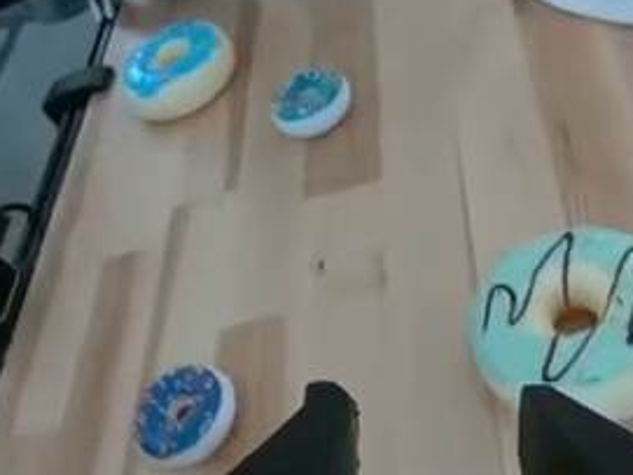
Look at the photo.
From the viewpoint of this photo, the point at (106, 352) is 40.8cm away.
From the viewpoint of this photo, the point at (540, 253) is 29.6cm away.
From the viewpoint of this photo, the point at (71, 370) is 41.0cm away.
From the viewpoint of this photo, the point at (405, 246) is 36.8cm away.
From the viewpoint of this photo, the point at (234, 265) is 41.0cm away.
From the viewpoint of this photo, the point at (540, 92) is 39.7cm away.
